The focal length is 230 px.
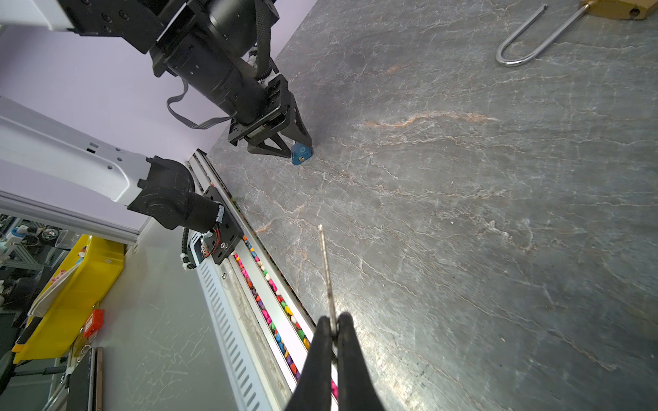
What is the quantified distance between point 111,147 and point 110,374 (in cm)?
44.0

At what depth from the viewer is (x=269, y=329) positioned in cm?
31.1

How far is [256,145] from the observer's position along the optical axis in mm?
330

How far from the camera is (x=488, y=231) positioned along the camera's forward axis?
0.219 m

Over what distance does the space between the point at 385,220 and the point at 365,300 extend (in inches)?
3.52

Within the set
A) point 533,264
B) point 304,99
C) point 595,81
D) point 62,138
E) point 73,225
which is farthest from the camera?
point 73,225

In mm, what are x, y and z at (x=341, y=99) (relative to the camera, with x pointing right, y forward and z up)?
(16, 418, 167)

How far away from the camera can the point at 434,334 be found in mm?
210

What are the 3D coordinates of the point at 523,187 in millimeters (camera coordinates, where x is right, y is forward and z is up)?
(180, 218, 9)

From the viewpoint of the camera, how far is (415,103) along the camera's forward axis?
0.324 m

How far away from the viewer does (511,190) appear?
0.222 m

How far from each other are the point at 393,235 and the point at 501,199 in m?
0.109

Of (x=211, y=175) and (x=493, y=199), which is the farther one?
(x=211, y=175)

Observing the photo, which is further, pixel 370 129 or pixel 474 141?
pixel 370 129

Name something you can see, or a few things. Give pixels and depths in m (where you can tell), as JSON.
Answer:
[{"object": "key", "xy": [326, 271]}, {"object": "keyhole", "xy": [302, 155], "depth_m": 0.394}]

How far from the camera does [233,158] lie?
0.550 meters

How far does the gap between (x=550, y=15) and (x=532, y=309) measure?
1.019ft

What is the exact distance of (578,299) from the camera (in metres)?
0.172
